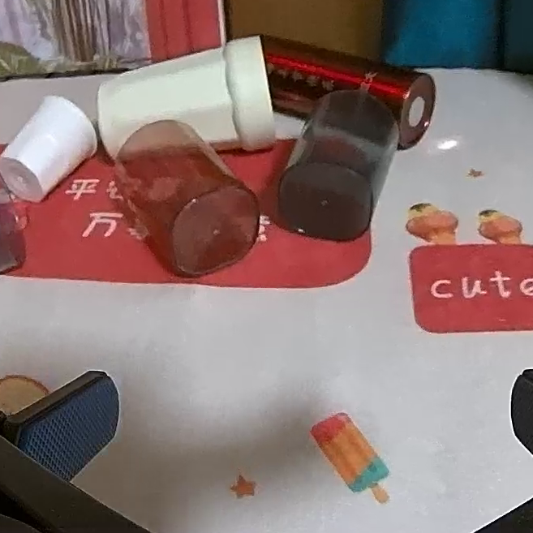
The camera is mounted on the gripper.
If the smoky grey cup at 340,176 slides right in the image, does the sideways gap between it and the amber cup at 187,196 get smaller? no
Of the amber cup at 187,196 and the smoky grey cup at 340,176, how many sit further left in the photo than the smoky grey cup at 340,176: none or one? one
